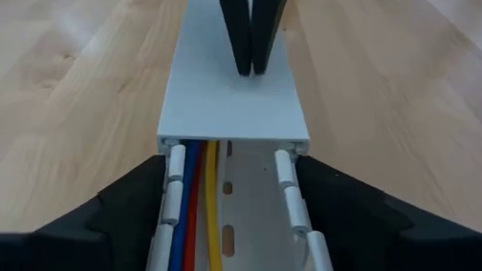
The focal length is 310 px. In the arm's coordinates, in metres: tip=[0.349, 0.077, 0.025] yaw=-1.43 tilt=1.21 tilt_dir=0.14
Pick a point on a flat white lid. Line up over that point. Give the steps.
Flat white lid: pixel (231, 84)
Spot straight below the gripper: (233, 169)
Gap right in the picture ≈ 0.000 m
Gap up in the picture ≈ 0.026 m
Picture right, in the arm's axes = (cos(yaw), sin(yaw)) = (cos(-1.43), sin(-1.43)) = (0.140, -0.990)
Picture up, in the arm's axes = (-sin(yaw), cos(yaw)) = (0.990, 0.140)
Move = gap right × picture right + gap up × picture up = 0.000 × (0.140, -0.990) + 0.026 × (0.990, 0.140) = (0.026, 0.004) m
Goal = tip + move = (0.349, 0.077) + (0.026, 0.004) = (0.375, 0.081) m
Distance to move = √(0.026² + 0.004²) = 0.026 m
Lined up already (within 0.02 m)? 0.026 ≥ 0.02, so no
